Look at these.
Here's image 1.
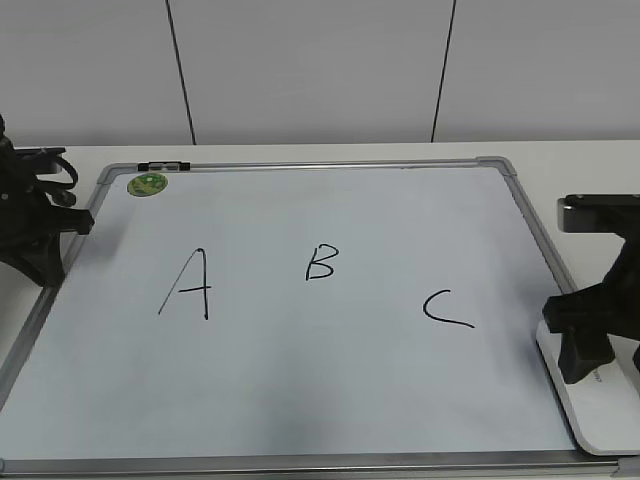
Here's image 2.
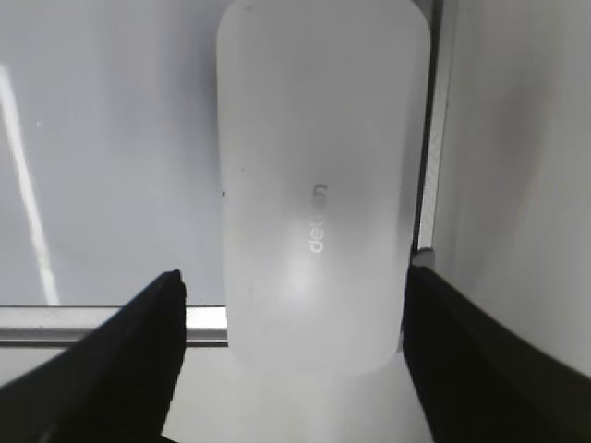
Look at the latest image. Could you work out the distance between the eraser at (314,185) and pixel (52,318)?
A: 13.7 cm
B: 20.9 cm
A: 13.7 cm
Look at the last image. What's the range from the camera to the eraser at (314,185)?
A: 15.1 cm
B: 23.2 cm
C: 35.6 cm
A: 15.1 cm
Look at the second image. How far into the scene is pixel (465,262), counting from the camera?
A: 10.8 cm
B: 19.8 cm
B: 19.8 cm
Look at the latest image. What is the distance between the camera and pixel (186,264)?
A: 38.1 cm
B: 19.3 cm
B: 19.3 cm
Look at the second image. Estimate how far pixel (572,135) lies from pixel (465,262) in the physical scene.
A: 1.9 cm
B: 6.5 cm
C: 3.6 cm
B: 6.5 cm
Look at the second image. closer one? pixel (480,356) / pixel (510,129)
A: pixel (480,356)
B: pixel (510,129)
A: pixel (480,356)
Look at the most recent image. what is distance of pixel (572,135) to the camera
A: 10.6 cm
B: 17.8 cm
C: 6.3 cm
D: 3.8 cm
B: 17.8 cm
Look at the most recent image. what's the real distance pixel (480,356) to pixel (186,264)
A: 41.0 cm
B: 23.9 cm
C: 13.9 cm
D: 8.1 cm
C: 13.9 cm
